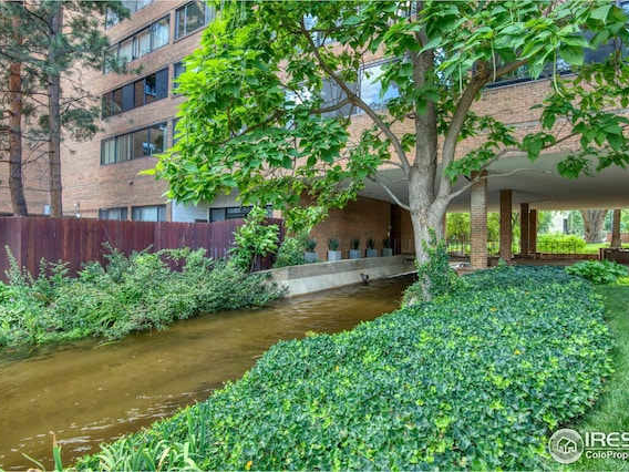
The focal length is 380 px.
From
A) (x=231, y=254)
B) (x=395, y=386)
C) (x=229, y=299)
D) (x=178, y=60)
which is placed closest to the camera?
(x=395, y=386)

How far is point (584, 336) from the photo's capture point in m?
3.33

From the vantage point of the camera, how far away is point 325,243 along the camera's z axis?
55.2ft

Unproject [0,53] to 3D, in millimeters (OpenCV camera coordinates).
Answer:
(-10258, -5963, 12929)

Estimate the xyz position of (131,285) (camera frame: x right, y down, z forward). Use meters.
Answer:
(-4.06, 1.10, 8.66)

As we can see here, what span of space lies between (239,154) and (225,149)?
1.69ft

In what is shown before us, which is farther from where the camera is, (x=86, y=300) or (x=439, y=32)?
(x=86, y=300)

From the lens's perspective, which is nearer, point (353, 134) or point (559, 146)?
point (559, 146)

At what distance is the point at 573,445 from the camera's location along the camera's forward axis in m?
2.26

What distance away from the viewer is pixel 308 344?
13.6 feet

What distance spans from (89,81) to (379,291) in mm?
21688

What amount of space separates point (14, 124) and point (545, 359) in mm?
18069

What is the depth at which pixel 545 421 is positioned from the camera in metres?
2.38

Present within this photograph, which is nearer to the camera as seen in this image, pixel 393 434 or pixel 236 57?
pixel 393 434

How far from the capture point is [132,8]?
2115 centimetres

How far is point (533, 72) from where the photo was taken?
3.01m

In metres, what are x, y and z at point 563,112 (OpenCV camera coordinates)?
(3.02, -1.50, 4.51)

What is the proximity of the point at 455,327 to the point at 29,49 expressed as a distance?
1746 centimetres

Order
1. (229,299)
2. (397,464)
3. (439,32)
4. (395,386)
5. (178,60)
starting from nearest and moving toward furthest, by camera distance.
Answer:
(397,464)
(395,386)
(439,32)
(229,299)
(178,60)

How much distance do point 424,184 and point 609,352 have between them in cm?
338

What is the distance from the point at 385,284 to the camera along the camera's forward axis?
1563 centimetres

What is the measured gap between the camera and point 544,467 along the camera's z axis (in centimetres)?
209

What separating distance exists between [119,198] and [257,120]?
17905mm
